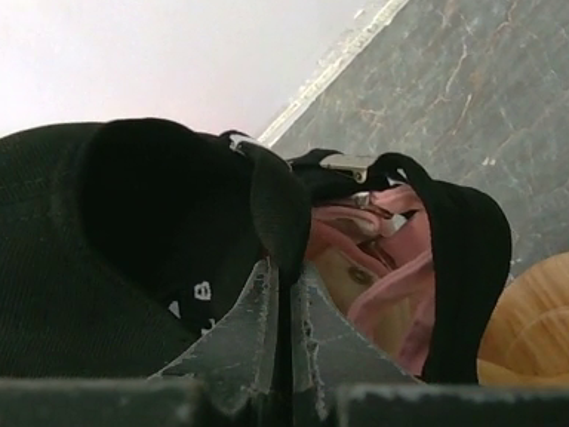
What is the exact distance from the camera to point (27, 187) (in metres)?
0.152

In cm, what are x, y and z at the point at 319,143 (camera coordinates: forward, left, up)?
(68.1, -4.1, 8.2)

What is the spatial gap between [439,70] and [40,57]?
19.14 inches

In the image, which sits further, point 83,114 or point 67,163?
point 83,114

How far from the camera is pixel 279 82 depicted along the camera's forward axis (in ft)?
2.351

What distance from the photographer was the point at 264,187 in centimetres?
15.2

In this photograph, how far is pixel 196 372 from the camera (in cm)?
8.0

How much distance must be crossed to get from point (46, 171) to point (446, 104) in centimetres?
37.1

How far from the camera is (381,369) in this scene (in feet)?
0.266

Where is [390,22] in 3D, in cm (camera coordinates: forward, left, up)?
(57.5, -10.6, 19.0)

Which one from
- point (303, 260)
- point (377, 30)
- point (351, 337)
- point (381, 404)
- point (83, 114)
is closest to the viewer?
point (381, 404)

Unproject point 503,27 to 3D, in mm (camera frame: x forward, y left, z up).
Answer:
(416, -159, 135)

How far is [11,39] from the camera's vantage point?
67.7cm

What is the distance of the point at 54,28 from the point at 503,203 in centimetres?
52.6

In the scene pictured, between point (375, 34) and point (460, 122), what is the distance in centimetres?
19.9

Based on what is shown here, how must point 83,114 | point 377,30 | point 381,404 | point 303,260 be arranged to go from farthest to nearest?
point 83,114
point 377,30
point 303,260
point 381,404

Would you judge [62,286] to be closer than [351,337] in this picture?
No

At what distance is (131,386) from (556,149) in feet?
1.190

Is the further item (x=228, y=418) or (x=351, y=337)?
(x=351, y=337)

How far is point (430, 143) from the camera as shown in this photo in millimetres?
473

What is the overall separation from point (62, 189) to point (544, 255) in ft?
0.944

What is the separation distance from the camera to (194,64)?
69.4cm

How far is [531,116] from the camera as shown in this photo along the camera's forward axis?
0.374 meters
